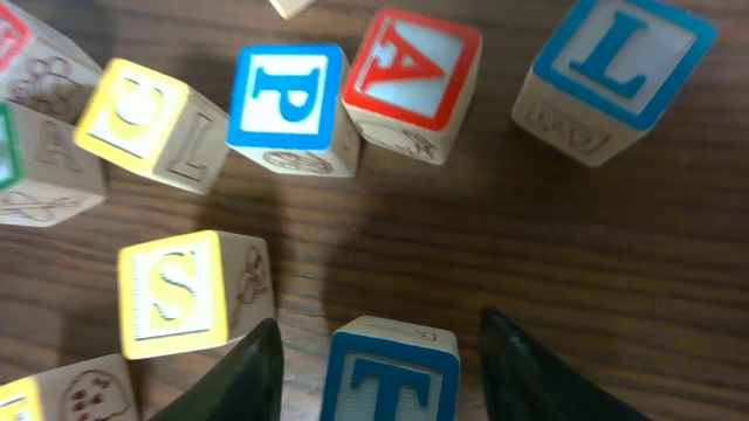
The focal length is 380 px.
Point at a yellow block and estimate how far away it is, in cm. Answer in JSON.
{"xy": [136, 104], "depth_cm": 11.1}
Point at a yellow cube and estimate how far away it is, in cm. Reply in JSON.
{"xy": [196, 291], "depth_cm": 9.8}
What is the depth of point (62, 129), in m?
0.135
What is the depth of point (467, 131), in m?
0.123
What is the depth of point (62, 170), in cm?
12.8
